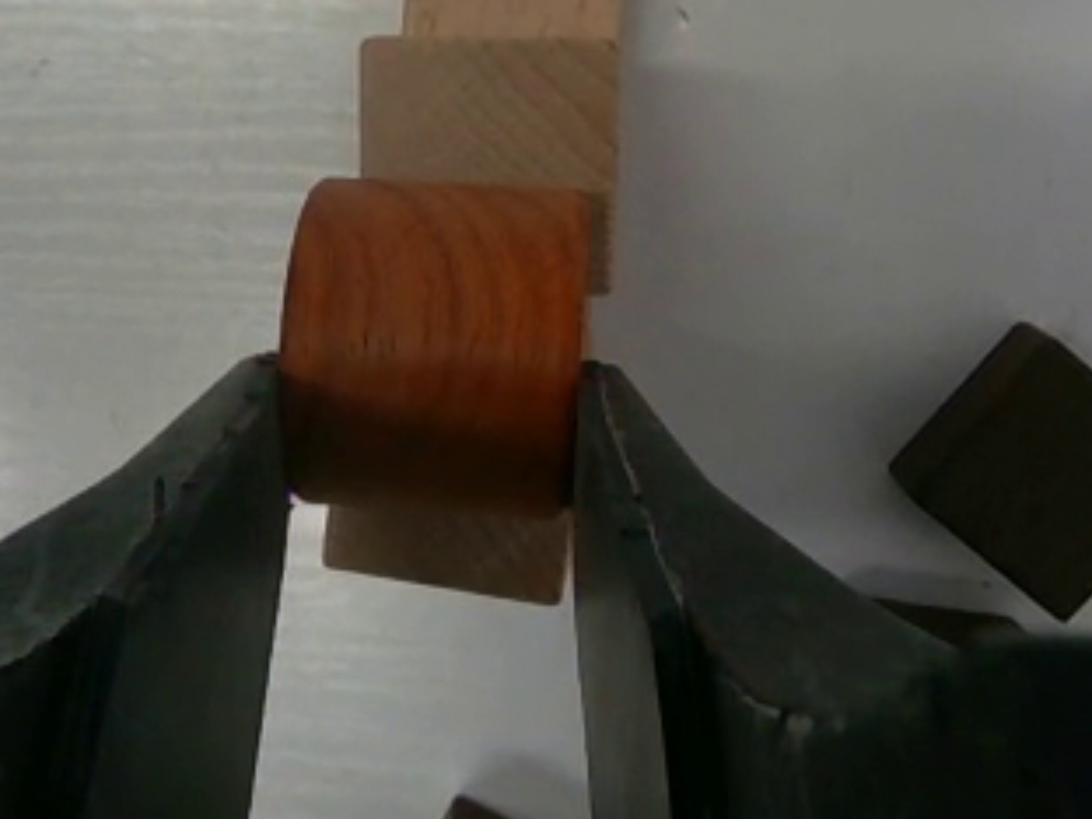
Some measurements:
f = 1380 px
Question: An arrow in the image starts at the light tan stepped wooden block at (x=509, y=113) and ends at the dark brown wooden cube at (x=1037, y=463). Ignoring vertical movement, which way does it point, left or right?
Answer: Right

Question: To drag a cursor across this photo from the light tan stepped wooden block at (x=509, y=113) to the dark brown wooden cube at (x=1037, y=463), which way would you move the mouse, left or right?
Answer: Right

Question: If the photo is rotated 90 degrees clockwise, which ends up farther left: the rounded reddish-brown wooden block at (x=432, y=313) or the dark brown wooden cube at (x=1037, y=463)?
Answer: The dark brown wooden cube

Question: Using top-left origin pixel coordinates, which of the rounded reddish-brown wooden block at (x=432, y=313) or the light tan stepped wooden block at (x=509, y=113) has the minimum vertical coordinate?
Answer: The light tan stepped wooden block

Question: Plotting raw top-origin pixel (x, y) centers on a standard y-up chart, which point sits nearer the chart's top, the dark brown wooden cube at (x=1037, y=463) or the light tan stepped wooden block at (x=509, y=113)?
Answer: The dark brown wooden cube

